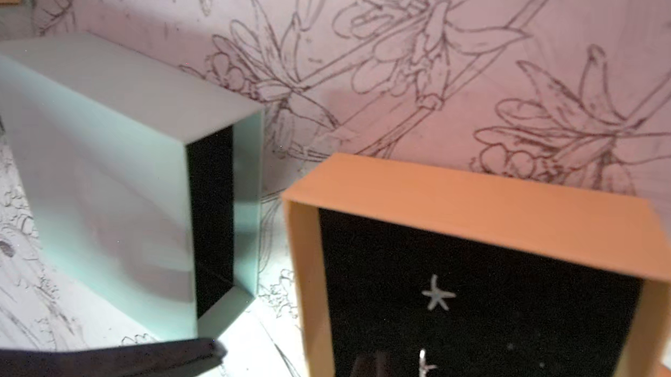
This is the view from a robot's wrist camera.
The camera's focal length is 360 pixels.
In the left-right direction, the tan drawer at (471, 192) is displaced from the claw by 0.024 m to the right.
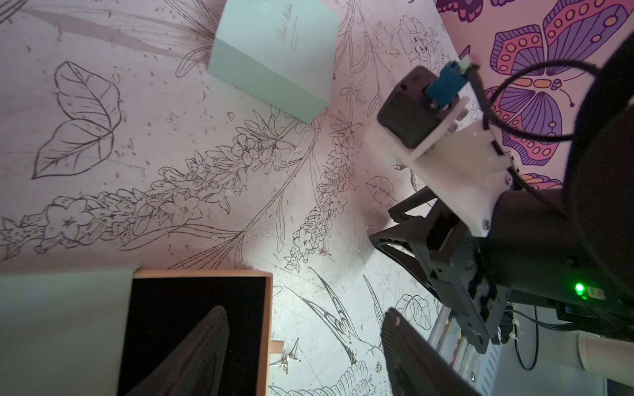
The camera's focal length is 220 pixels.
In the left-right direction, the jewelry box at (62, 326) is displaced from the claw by 0.095 m to the left.
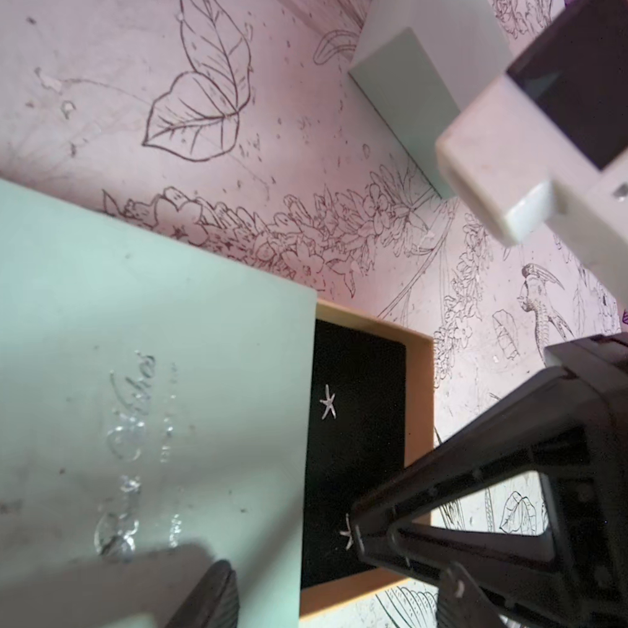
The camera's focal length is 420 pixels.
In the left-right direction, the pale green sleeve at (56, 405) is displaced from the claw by 0.053 m to the left.
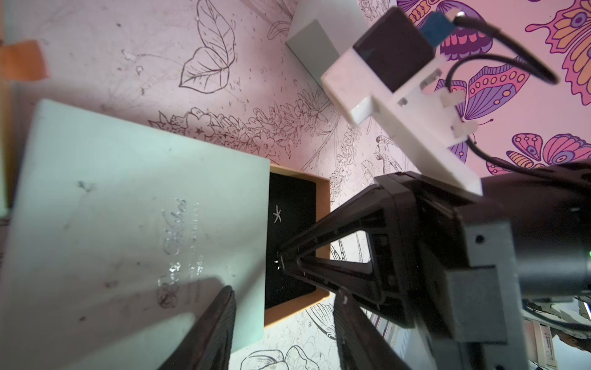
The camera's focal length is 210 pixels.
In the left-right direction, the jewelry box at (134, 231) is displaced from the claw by 0.055 m to the left.
